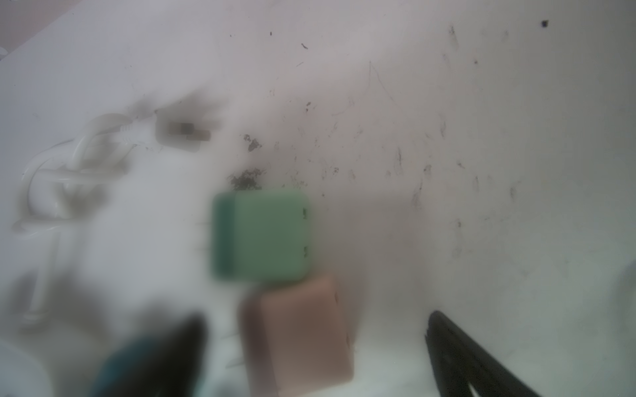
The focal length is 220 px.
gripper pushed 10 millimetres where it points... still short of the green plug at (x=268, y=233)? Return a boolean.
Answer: True
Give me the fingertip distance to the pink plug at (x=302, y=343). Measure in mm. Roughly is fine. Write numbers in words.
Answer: Eleven millimetres
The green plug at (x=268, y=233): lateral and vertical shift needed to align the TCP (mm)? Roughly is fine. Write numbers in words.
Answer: Left by twenty-one millimetres, up by twenty-six millimetres
